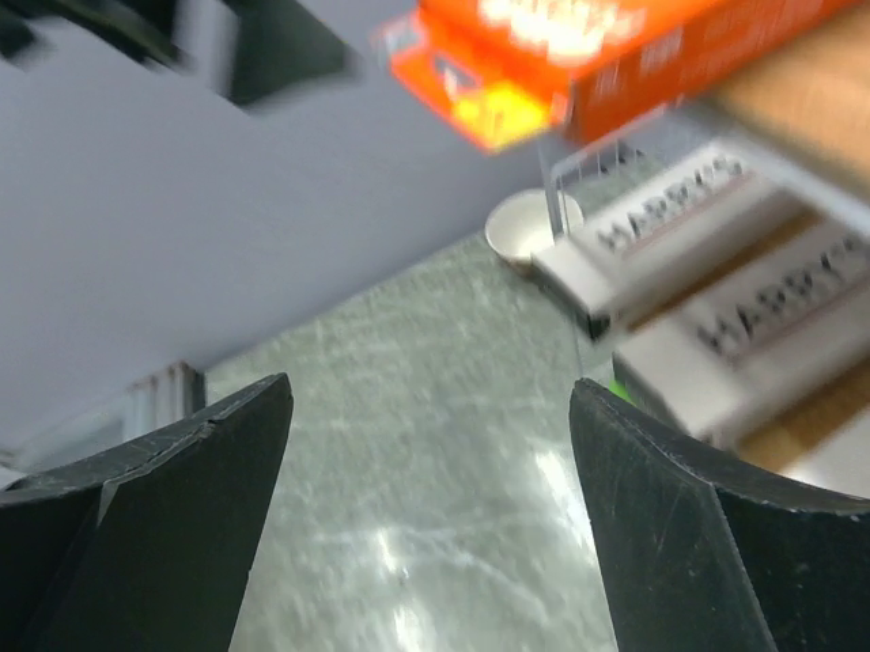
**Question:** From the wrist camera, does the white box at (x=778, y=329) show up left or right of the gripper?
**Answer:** right

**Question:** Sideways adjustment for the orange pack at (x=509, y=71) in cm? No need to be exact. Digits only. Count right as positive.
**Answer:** 2

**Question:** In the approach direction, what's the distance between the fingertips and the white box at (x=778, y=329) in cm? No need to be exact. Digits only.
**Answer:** 7

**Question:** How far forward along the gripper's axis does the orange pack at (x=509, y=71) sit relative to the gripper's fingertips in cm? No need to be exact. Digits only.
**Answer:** 7

